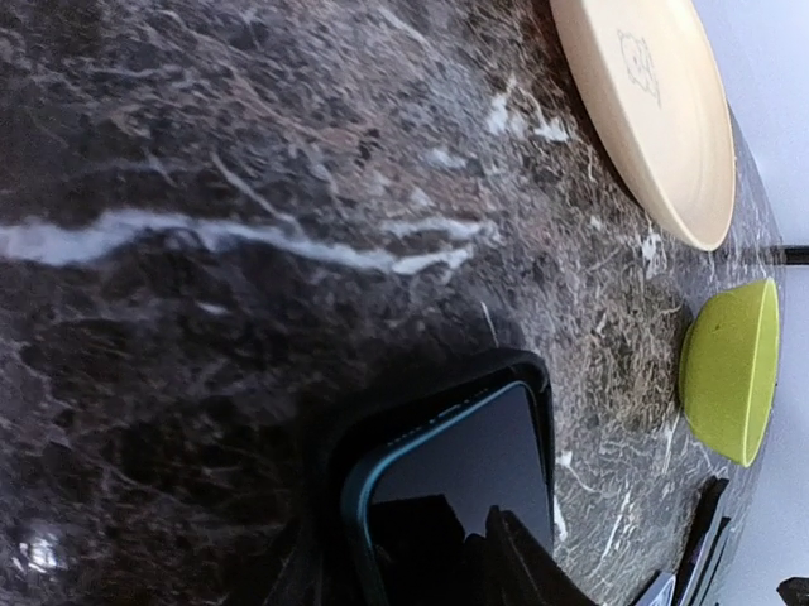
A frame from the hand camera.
Relative to the phone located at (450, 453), is the green bowl located at (728, 362) closer to or farther from the camera?
Answer: farther
To bring the green bowl located at (728, 362) to the phone, should the robot move it toward the left or the right side of the image?
Answer: left
